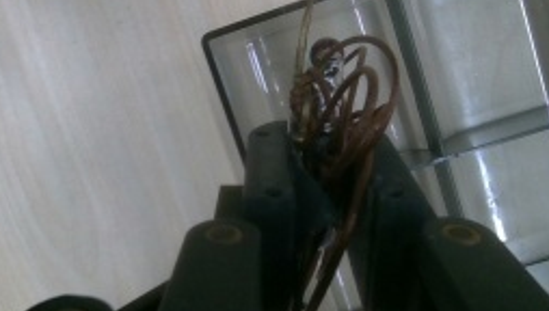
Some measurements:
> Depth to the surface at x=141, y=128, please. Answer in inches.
approx. 7.4 in
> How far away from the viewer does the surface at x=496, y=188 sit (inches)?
approx. 7.3 in
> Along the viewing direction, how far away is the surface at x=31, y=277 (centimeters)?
approx. 20.6 cm
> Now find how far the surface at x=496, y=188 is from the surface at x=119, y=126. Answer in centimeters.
approx. 15.0 cm
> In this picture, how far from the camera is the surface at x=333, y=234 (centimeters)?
approx. 8.9 cm
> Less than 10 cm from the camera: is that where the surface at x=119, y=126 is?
nope
